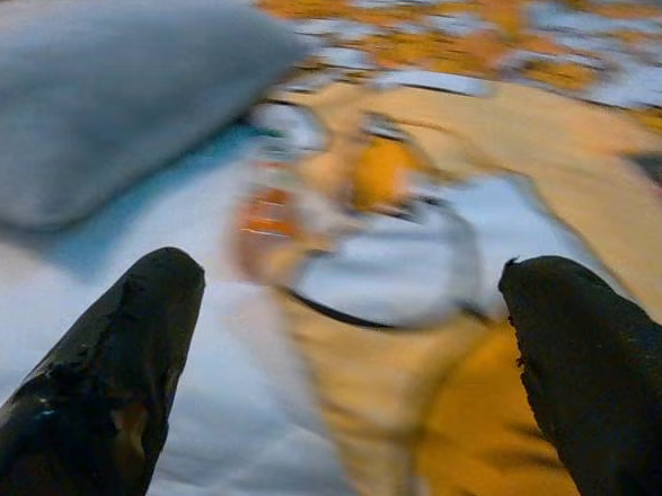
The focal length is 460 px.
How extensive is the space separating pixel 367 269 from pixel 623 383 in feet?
0.680

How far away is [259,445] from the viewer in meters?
0.288

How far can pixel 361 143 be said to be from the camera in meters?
0.362

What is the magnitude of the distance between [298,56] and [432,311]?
0.430 meters

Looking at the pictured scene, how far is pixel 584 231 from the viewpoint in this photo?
30.5 centimetres

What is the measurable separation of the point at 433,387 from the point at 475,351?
29 millimetres

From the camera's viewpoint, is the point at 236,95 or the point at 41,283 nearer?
the point at 41,283

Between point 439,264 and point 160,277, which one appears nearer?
point 160,277

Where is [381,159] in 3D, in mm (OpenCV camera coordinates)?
(38, -66, 345)

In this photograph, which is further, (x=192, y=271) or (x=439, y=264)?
(x=439, y=264)

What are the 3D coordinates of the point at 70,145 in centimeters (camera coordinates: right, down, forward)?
(-20.6, -8.1, 35.5)

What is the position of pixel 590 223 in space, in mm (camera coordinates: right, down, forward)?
(176, -17, 315)

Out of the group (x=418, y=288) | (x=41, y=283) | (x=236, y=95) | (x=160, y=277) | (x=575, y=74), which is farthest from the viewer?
(x=575, y=74)

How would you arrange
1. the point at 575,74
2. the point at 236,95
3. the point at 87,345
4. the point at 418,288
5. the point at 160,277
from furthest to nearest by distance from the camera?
the point at 575,74 > the point at 236,95 > the point at 418,288 > the point at 160,277 > the point at 87,345

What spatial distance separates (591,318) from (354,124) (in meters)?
0.337

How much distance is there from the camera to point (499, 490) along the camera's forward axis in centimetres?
22.7

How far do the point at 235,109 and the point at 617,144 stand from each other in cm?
39.3

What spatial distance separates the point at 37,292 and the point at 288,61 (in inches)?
15.04

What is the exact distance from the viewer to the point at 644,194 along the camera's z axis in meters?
0.374

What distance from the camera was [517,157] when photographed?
369 millimetres

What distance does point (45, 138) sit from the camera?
342 mm

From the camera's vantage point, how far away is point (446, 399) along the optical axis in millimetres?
241

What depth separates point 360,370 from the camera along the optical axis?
0.256m
